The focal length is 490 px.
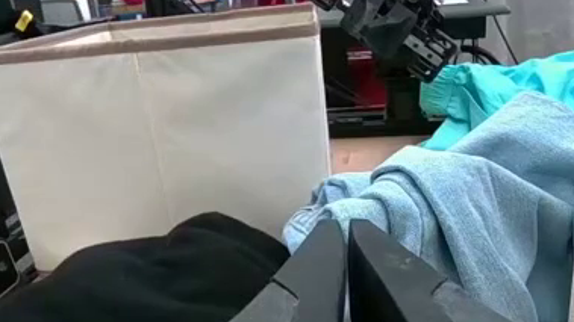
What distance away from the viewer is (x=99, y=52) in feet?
1.231

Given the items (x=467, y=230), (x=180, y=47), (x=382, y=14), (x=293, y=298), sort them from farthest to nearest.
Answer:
(x=382, y=14) → (x=180, y=47) → (x=467, y=230) → (x=293, y=298)

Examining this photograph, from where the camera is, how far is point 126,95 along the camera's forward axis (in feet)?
1.271

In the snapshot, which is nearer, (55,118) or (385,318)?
(385,318)

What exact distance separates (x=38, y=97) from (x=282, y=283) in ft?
1.247

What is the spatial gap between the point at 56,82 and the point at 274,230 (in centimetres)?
21.6

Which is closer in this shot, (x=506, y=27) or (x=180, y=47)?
(x=180, y=47)

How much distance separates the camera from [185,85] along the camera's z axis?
38.3 centimetres

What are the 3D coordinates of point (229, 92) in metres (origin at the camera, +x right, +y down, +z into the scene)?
(-0.045, -0.054, 0.385)

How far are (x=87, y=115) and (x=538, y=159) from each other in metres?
0.328

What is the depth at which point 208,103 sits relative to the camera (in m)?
0.388

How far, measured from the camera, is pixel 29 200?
42.6 cm

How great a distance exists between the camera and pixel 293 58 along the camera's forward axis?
37.5 cm

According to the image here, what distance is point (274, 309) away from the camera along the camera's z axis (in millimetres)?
65

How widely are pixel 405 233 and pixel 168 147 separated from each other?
25.0 centimetres

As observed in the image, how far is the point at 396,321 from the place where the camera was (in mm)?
67

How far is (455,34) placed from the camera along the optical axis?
1.081 m

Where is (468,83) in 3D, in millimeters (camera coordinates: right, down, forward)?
(220, -94, 587)

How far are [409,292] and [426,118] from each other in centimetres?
70.7

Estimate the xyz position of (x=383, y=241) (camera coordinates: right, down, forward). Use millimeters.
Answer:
(18, 15, 90)

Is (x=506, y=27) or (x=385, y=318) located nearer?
(x=385, y=318)

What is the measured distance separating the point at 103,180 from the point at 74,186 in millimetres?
27

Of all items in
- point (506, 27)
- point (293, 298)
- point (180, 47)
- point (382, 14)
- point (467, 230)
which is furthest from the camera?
point (506, 27)
